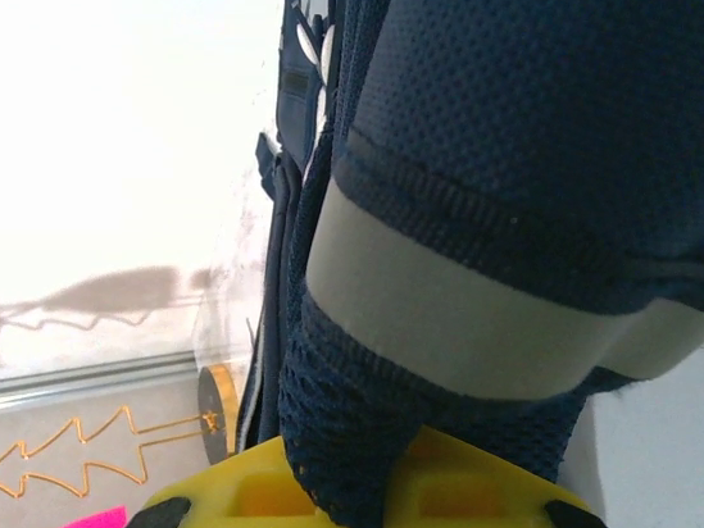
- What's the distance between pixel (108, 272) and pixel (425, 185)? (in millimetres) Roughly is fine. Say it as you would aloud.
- six hundred ninety-nine millimetres
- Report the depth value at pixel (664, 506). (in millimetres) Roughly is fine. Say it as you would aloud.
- one hundred eighty-three millimetres
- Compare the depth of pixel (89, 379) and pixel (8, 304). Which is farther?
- pixel (89, 379)
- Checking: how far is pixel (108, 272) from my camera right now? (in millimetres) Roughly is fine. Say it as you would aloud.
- six hundred sixty-six millimetres
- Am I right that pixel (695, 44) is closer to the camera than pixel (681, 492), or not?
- yes
